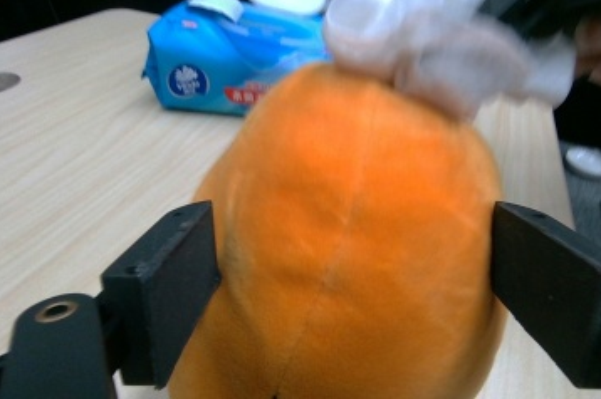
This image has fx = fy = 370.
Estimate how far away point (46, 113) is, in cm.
31.4
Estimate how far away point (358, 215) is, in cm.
7.8
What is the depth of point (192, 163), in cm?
27.6
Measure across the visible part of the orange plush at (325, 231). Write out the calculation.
Actual span ≈ 6.7 cm
Opposite edges: (217, 231), (489, 231)
Span in pixels = 489 - 217 = 272 px
